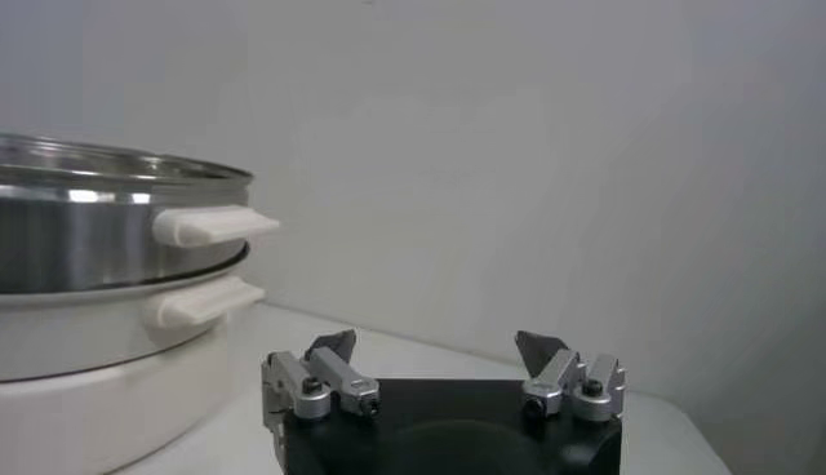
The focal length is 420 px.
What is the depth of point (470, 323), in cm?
61.0
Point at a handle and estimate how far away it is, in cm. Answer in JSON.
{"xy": [185, 226], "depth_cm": 28.0}
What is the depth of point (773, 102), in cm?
48.4
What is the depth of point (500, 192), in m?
0.57
